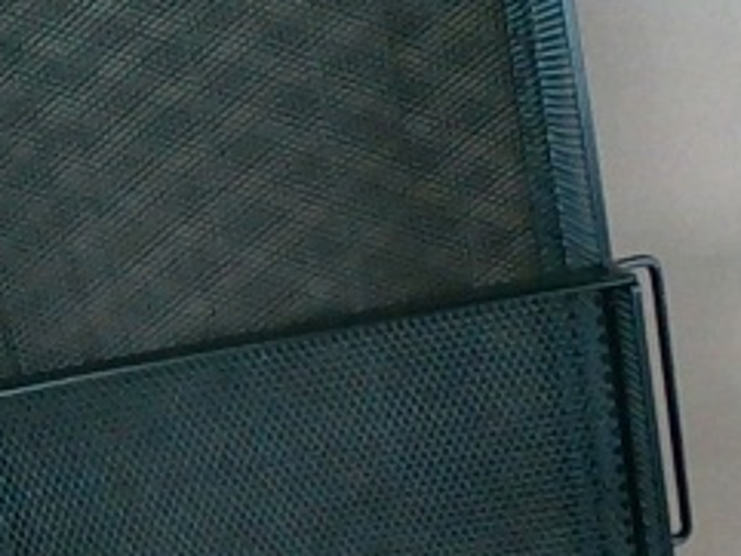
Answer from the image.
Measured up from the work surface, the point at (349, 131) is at 0.0 inches.
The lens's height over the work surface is 18.9 inches.
